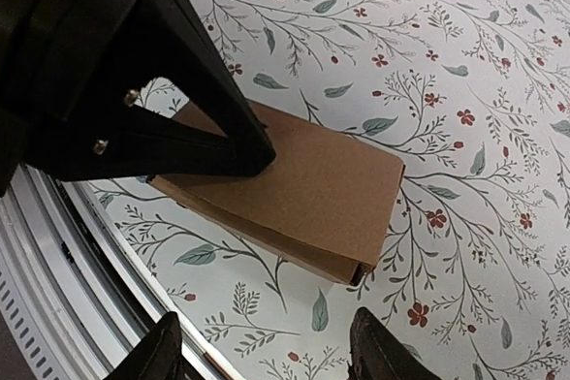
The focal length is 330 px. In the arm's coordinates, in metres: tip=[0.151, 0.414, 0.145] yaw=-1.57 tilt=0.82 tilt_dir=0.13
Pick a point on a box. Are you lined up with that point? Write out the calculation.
Box: pixel (316, 208)
Spot straight below the gripper: (290, 300)
Offset right in the picture ≈ 0.018 m
Offset up in the picture ≈ 0.042 m
Picture right, in the arm's axes = (cos(yaw), sin(yaw)) = (cos(-1.57), sin(-1.57)) = (0.001, -1.000)
Picture up, in the arm's axes = (-sin(yaw), cos(yaw)) = (1.000, 0.001)
Move = offset right × picture right + offset up × picture up = 0.018 × (0.001, -1.000) + 0.042 × (1.000, 0.001) = (0.042, -0.018) m
Target = tip + move = (0.151, 0.414) + (0.042, -0.018) = (0.193, 0.396) m
Distance to move = √(0.042² + (-0.018)²) = 0.046 m
Lined up (within 0.02 m)? 0.046 ≥ 0.02, so no
